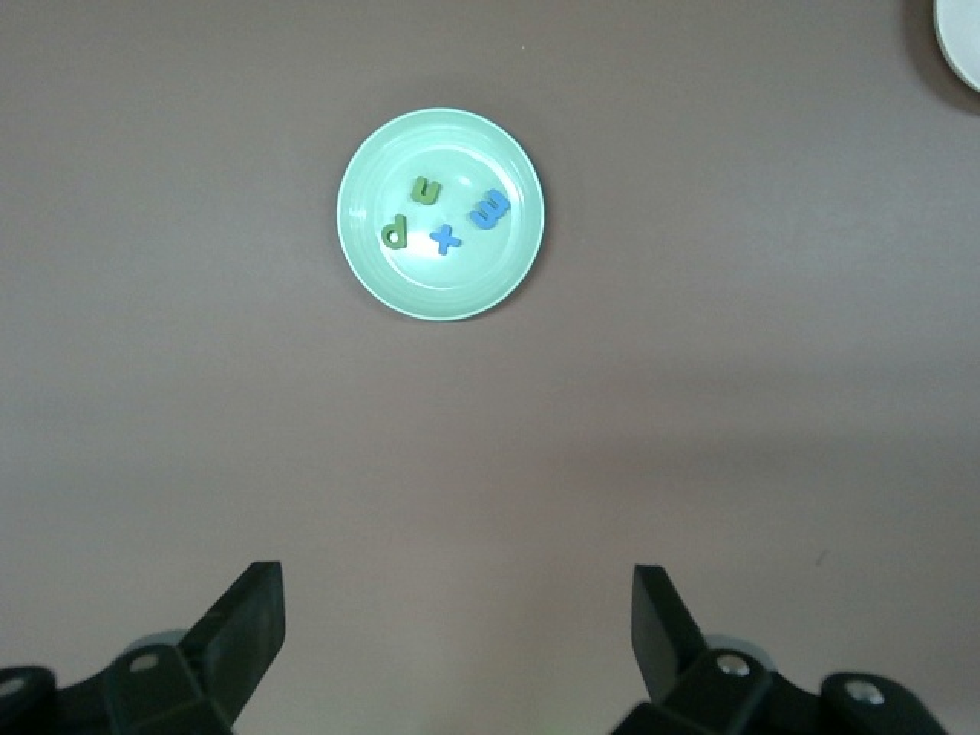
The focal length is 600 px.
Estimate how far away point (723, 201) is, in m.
0.579
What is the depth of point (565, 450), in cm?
61.5
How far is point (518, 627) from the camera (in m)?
0.639
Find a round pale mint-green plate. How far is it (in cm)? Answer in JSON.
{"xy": [464, 153], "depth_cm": 57.9}
